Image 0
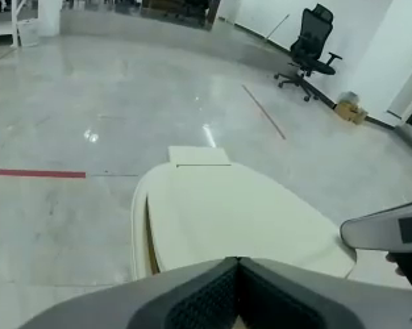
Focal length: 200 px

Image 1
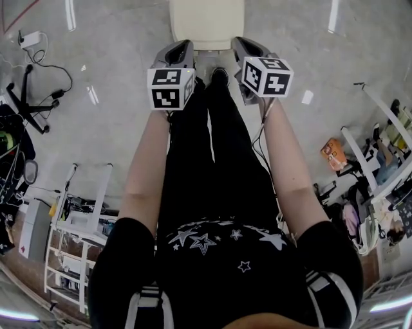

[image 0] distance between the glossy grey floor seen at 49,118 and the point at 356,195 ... 1.76 m
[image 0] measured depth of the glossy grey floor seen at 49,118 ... 0.85 m
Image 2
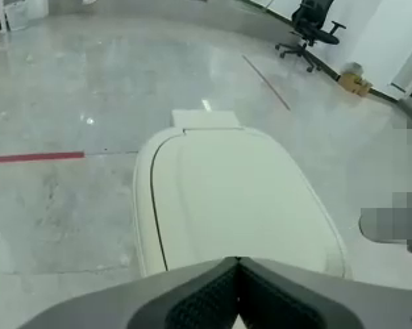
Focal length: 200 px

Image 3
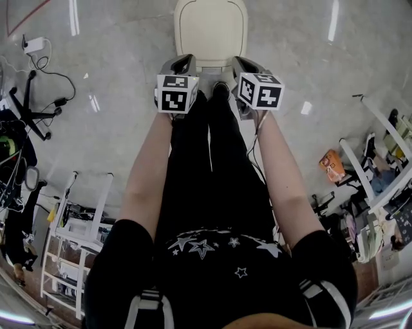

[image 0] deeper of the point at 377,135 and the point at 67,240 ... the point at 377,135
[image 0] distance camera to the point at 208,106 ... 1.33 m
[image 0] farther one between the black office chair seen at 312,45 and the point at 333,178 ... the black office chair seen at 312,45
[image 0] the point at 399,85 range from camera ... 2.13 m
